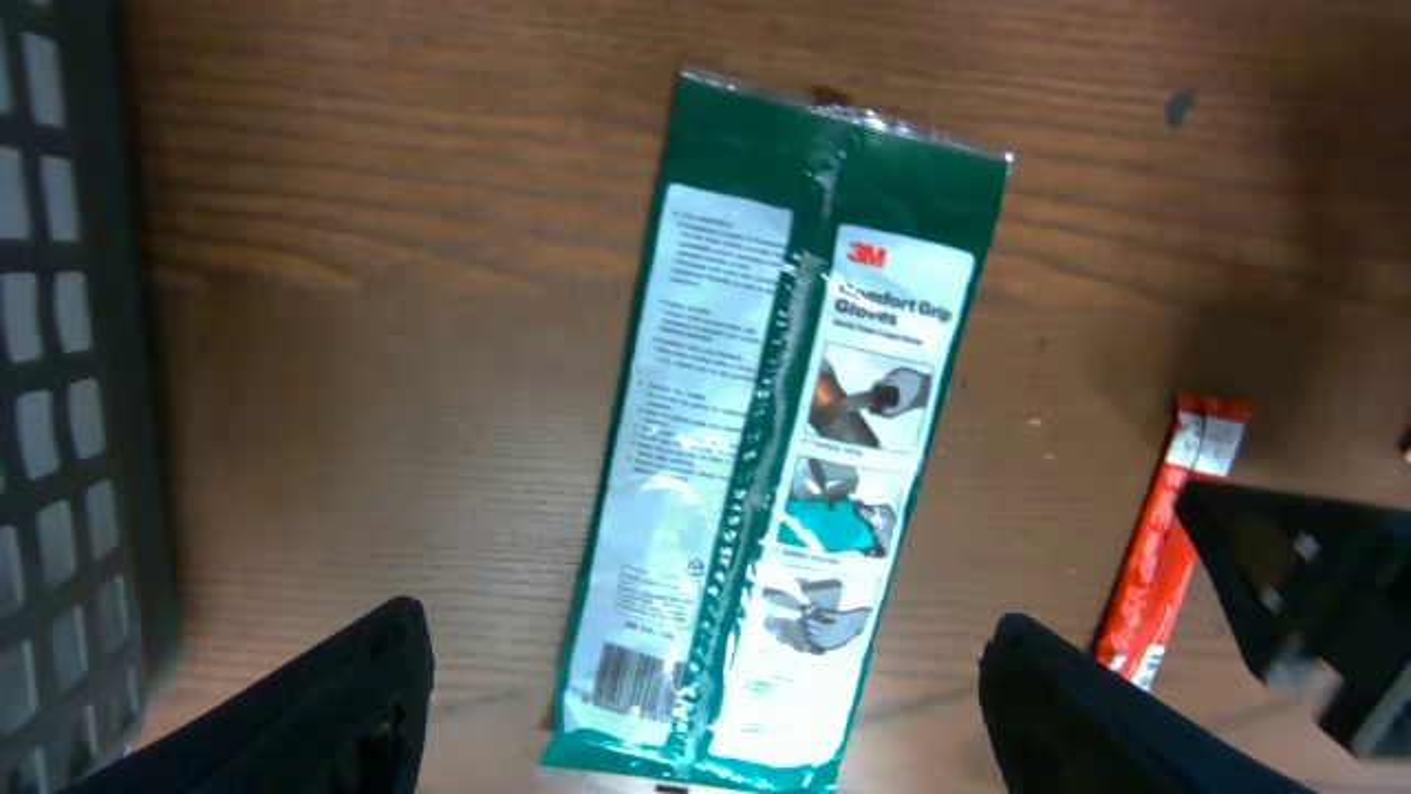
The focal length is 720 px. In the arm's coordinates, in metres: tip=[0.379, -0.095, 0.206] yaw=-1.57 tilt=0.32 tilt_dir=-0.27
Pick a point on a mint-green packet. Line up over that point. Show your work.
Mint-green packet: pixel (825, 208)
Where the gripper would land: (666, 406)
Offset right in the picture ≈ 0.063 m
Offset up in the picture ≈ 0.080 m
Picture right, in the arm's axes = (cos(yaw), sin(yaw)) = (cos(-1.57), sin(-1.57)) = (0.001, -1.000)
Picture up, in the arm's axes = (-sin(yaw), cos(yaw)) = (1.000, 0.001)
Move = offset right * picture right + offset up * picture up = 0.063 * (0.001, -1.000) + 0.080 * (1.000, 0.001) = (0.080, -0.063) m
New position = tip + move = (0.379, -0.095) + (0.080, -0.063) = (0.459, -0.158) m
Length of the move = sqrt(0.080^2 + (-0.063)^2) = 0.102 m
Lined up before moving (within 0.02 m)? 0.102 >= 0.02, so no
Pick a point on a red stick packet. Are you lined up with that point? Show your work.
Red stick packet: pixel (1207, 426)
Where the gripper would land: (666, 406)
Offset right in the picture ≈ 0.244 m
Offset up in the picture ≈ -0.011 m
Picture right, in the arm's axes = (cos(yaw), sin(yaw)) = (cos(-1.57), sin(-1.57)) = (0.001, -1.000)
Picture up, in the arm's axes = (-sin(yaw), cos(yaw)) = (1.000, 0.001)
Move = offset right * picture right + offset up * picture up = 0.244 * (0.001, -1.000) + (-0.011) * (1.000, 0.001) = (-0.011, -0.244) m
New position = tip + move = (0.379, -0.095) + (-0.011, -0.244) = (0.368, -0.339) m
Length of the move = sqrt((-0.011)^2 + (-0.244)^2) = 0.244 m
Lined up (within 0.02 m)? 0.244 >= 0.02, so no
